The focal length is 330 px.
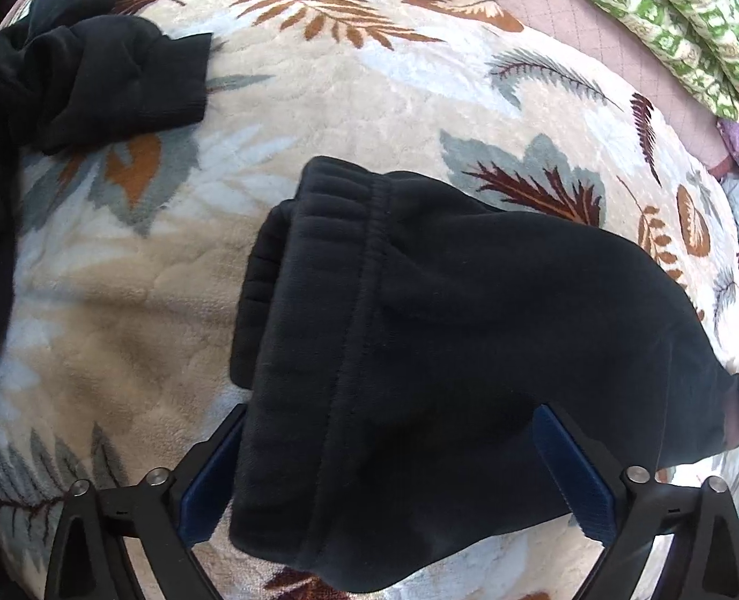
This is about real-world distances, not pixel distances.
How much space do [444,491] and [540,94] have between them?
12.11 inches

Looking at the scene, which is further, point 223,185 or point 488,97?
point 488,97

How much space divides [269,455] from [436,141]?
171mm

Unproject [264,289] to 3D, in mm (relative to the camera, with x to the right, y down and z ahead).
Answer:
(-36, -4, 110)

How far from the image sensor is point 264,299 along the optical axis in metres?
0.110

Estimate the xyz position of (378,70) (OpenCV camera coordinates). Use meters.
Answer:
(0.002, -0.145, 0.172)

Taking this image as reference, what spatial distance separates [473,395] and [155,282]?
0.128m

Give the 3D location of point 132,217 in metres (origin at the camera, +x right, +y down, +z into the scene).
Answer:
(-0.101, -0.035, 0.110)

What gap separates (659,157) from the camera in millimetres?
287

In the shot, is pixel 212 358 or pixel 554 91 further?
pixel 554 91

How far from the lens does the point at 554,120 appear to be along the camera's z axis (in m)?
0.217

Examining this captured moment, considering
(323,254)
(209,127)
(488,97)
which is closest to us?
(323,254)

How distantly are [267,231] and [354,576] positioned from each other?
12.4 centimetres

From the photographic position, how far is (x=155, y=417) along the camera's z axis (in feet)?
0.321

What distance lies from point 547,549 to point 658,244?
11.36 inches

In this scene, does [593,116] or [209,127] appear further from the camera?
[593,116]

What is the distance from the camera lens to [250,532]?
0.228 feet

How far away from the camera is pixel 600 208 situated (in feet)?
0.668

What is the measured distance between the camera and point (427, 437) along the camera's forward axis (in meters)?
0.108

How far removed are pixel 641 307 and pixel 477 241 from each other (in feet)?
0.361

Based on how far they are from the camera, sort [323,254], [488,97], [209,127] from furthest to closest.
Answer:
1. [488,97]
2. [209,127]
3. [323,254]

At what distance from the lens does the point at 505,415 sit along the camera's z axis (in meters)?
0.114

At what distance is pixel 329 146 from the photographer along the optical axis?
0.481ft
